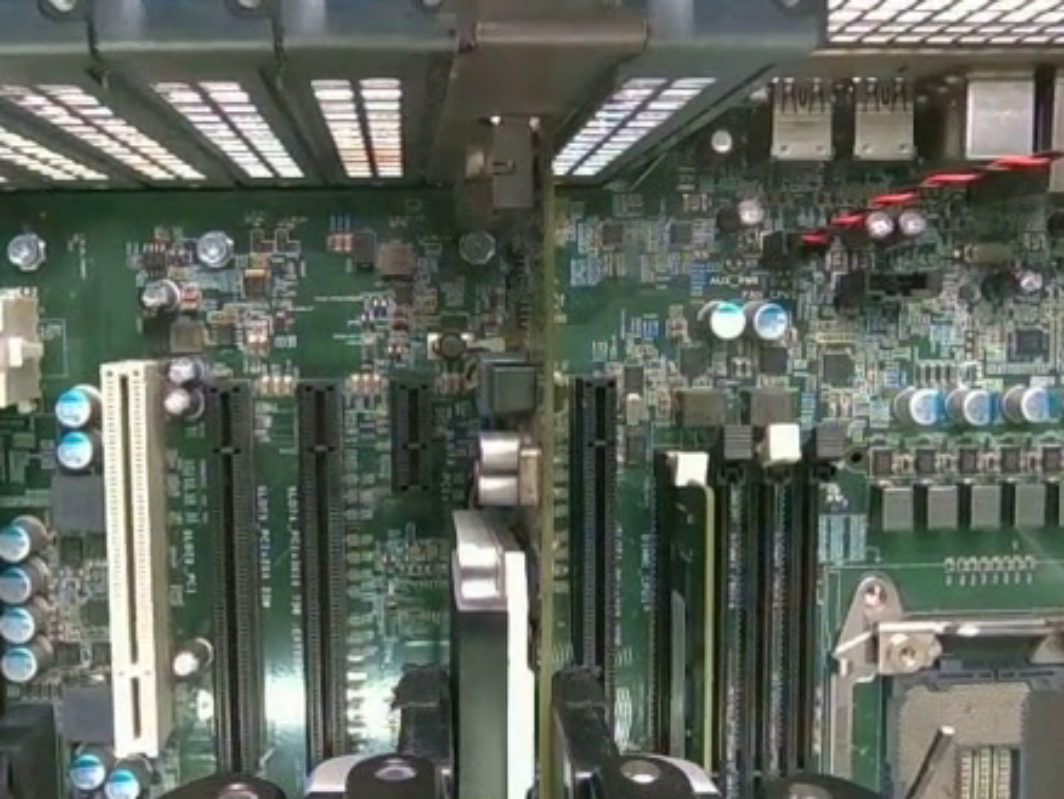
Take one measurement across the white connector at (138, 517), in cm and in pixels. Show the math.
Real span ≈ 8.6 cm
Edge pixels: (134, 360), (146, 756)
Span in pixels = √((146 - 134)² + (756 - 360)²) = 396 px
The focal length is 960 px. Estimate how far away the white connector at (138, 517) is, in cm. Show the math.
Depth = focal length · real span / span in pixels = 960 · 8.6 / 396 = 20.8 cm
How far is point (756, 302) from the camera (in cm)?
21.8
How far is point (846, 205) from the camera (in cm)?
21.7
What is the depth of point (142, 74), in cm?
11.6
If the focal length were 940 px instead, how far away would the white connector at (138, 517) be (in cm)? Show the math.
Depth = focal length · real span / span in pixels = 940 · 8.6 / 396 = 20.4 cm
